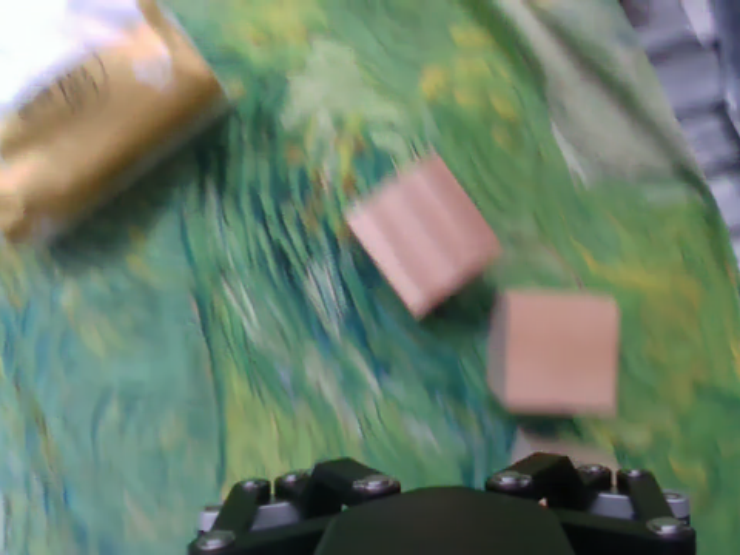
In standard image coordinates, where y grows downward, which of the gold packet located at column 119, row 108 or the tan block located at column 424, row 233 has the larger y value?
the tan block
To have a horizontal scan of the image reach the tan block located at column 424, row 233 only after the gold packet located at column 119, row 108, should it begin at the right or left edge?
left
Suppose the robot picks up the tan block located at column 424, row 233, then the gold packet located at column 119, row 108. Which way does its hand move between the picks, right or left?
left
